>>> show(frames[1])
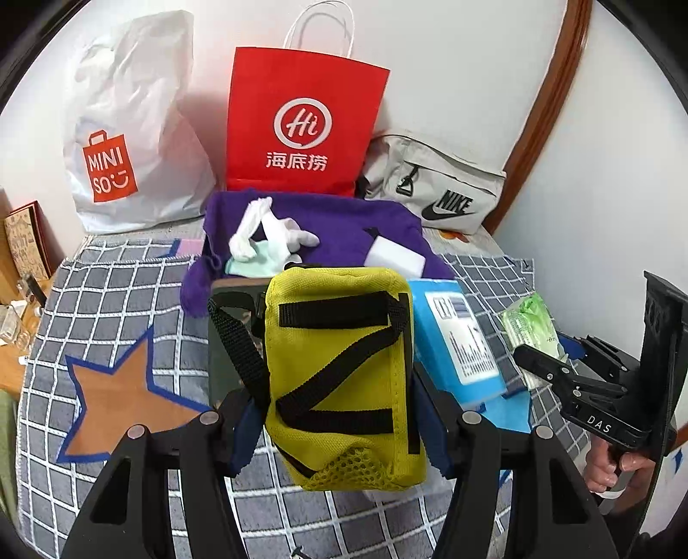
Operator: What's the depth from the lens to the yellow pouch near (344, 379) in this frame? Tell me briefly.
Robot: 9.3 cm from the camera.
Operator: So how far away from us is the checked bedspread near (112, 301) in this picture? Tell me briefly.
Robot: It's about 24.1 cm away.
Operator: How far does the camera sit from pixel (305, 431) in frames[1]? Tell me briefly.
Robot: Depth: 9.1 cm.
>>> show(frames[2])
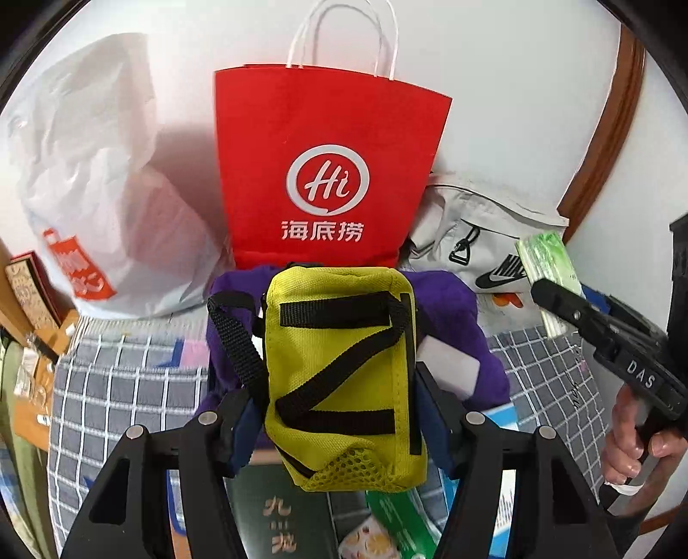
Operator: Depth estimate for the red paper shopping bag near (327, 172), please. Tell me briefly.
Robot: Roughly 24.6 cm.
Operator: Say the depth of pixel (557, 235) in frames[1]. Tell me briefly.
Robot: Around 51.2 cm.
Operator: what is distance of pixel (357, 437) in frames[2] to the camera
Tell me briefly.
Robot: 8.9 cm or so.
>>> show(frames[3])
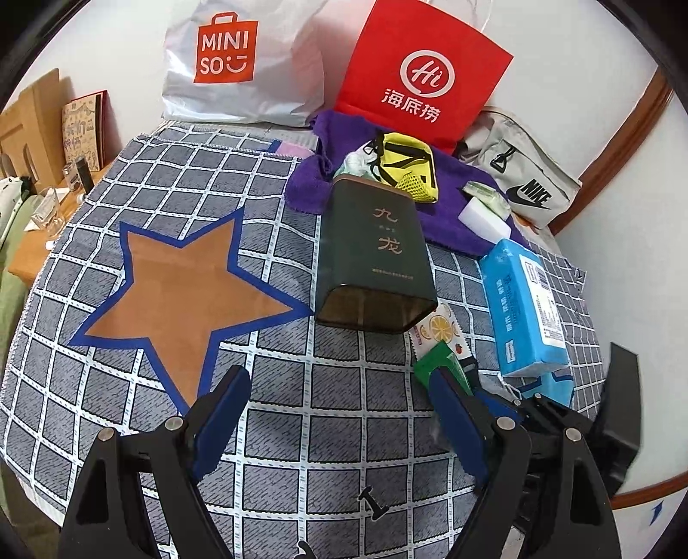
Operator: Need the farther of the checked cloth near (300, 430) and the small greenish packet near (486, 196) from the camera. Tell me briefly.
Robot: I'd go with the small greenish packet.
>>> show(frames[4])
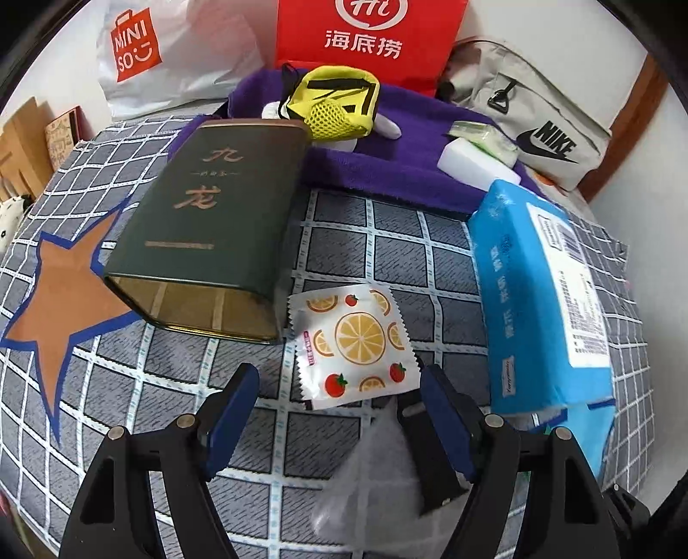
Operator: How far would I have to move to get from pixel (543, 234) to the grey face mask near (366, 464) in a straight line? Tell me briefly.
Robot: 17.6 cm or so.
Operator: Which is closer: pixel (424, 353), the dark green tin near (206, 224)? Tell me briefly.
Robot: The dark green tin near (206, 224) is closest.
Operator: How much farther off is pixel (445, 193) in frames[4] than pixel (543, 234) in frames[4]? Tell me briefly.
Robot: Around 4.5 cm deeper.
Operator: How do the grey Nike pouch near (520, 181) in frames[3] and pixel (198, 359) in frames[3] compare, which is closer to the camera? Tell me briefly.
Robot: Pixel (198, 359) in frames[3], by the look of it.
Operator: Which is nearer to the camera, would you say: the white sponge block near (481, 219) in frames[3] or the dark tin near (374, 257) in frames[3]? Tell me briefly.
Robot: The dark tin is closer to the camera.
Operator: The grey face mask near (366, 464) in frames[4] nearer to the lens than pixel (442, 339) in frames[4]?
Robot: Yep.
